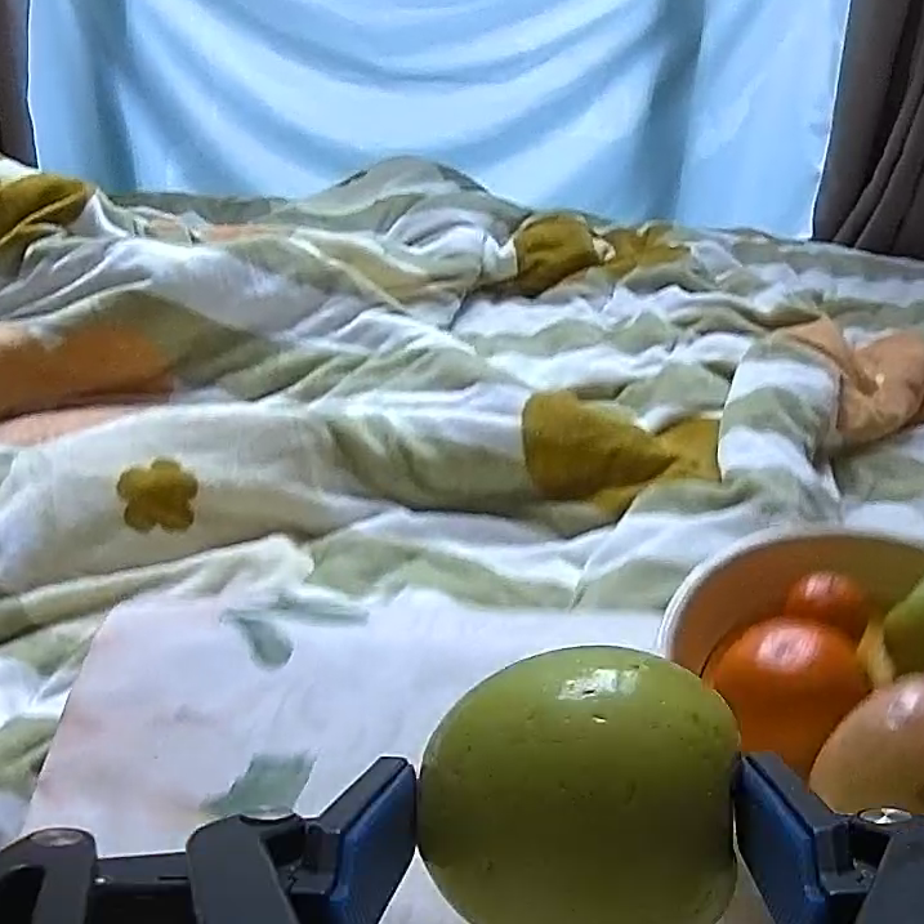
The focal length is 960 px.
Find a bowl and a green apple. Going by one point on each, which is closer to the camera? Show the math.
Bowl: pixel (739, 585), depth ≈ 38.9 cm
Green apple: pixel (580, 777), depth ≈ 12.6 cm
Depths: 12.6 < 38.9
Closer: green apple
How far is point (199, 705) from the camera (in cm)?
33.9
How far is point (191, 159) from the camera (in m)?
1.336
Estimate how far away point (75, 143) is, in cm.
126.8
